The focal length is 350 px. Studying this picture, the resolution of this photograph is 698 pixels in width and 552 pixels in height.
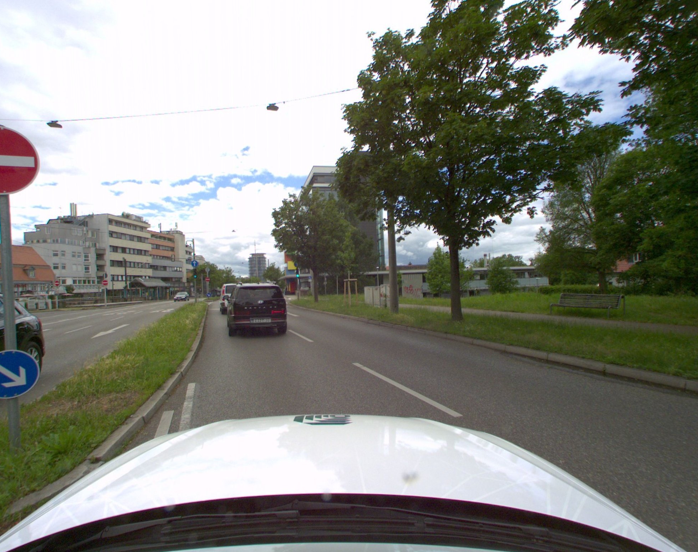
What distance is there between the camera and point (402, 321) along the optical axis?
41.9 ft

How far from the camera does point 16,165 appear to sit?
9.43ft

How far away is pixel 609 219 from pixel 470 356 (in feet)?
98.9

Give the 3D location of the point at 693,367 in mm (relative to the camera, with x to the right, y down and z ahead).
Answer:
(4903, 1308, 5447)

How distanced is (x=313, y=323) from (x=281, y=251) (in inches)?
616

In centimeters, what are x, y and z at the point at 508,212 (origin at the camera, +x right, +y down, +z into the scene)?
(594, -233, 1377)

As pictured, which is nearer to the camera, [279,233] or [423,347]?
[423,347]

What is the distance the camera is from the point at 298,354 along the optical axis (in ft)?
25.0

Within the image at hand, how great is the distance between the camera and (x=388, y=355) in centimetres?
743

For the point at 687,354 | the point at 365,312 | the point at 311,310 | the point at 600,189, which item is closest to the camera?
the point at 687,354

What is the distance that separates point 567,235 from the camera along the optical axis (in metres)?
42.7

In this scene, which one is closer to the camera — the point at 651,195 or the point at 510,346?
the point at 651,195

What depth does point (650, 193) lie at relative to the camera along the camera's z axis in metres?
6.72

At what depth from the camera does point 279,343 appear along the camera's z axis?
944 centimetres

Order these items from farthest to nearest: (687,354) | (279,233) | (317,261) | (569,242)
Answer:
(569,242) → (317,261) → (279,233) → (687,354)

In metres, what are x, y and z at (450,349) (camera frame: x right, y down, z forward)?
(2.26, 1.67, 8.12)

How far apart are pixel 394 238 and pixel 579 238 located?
39.0 m

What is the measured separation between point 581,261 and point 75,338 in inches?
1823

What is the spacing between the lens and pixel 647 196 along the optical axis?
6682 millimetres

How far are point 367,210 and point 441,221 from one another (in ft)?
13.4

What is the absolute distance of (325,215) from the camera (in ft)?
85.7

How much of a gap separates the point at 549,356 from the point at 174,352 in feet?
24.8

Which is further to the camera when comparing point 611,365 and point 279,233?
point 279,233
